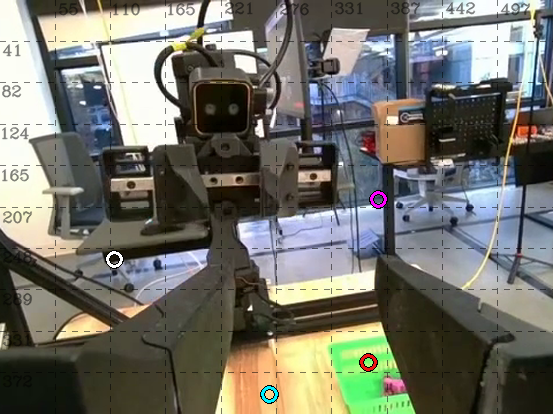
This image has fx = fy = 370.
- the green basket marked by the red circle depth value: 0.53 meters
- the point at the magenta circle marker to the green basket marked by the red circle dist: 3.18 meters
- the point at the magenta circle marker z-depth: 3.58 meters
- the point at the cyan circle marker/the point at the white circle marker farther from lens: The point at the white circle marker
